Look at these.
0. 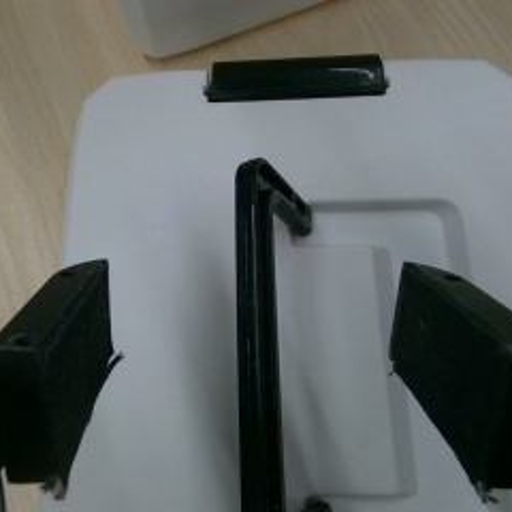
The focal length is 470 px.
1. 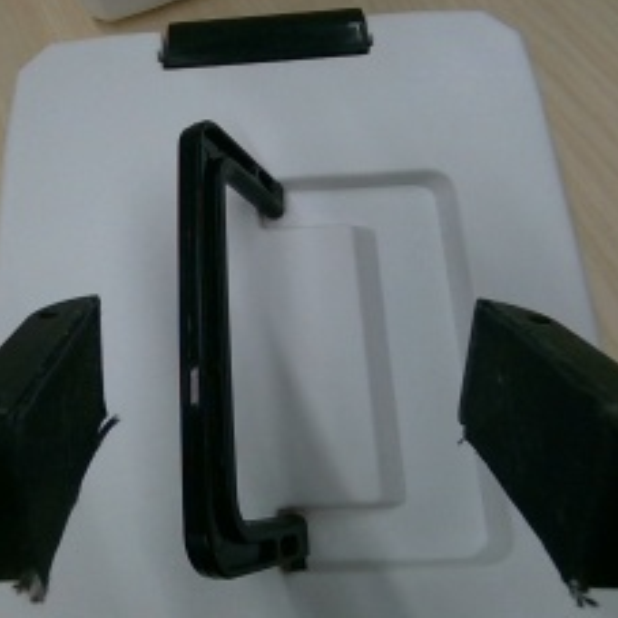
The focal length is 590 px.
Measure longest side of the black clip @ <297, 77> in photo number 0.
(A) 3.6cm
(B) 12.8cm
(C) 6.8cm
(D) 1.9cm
C
